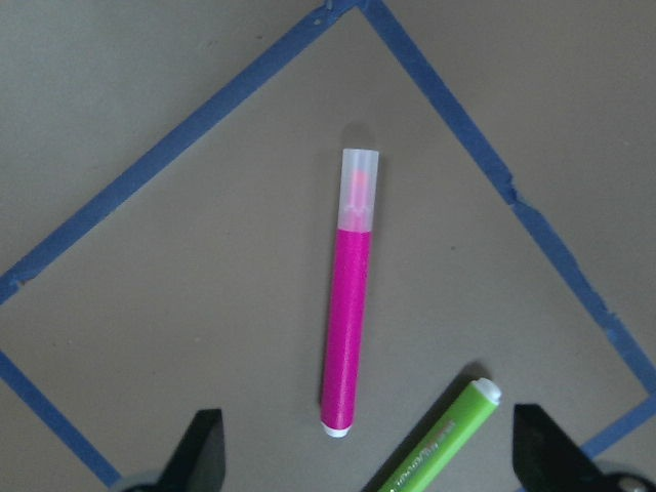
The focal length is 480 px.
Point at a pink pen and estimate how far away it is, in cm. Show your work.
Position in the image: (359, 163)
Edge pixels: (335, 437), (361, 150)
Size in the image = √((361 - 335)² + (437 - 150)²) = 288 px
True size ≈ 13.4 cm
Depth = focal length · true size / size in the image = 480 · 13.4 / 288 = 22.3 cm
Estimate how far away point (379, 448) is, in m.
0.23
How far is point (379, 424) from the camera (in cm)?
23.3
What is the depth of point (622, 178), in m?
0.21
